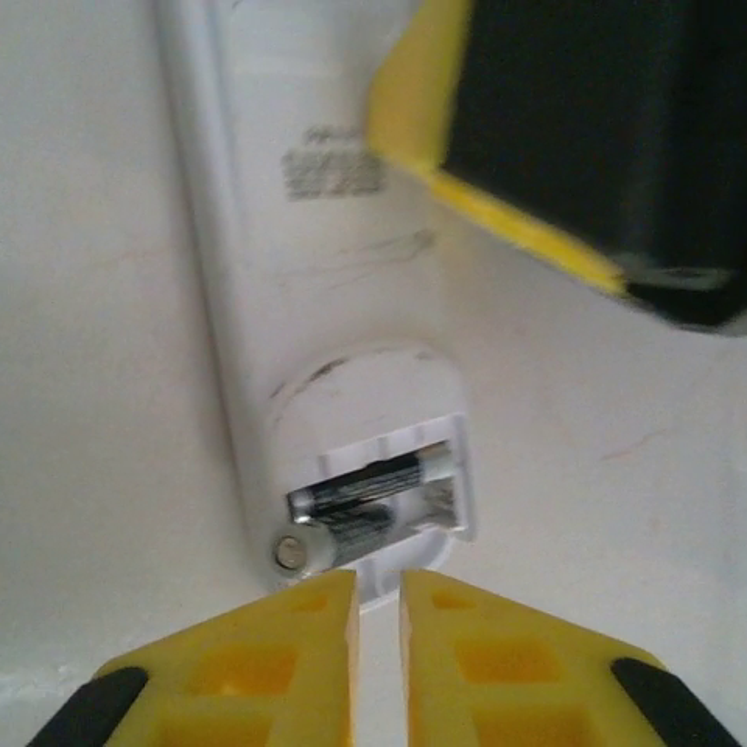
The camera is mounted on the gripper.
Q1. Does the remote control at (260, 234) lie to the left of the gripper?
Options: No | Yes
A1. Yes

Q2. Is 100 millimeters of forward travel too little to carry the fingertips to the point where they line up with the remote control at (260, 234)?
Options: No | Yes
A2. No

Q3. Does the remote control at (260, 234) need to move down or up in the image so that it reaches the batteries at (357, 511)?
Options: down | up
A3. down

Q4. Would the fingertips stop short of the batteries at (357, 511) with the gripper advancing 90 millimeters?
Options: No | Yes
A4. No

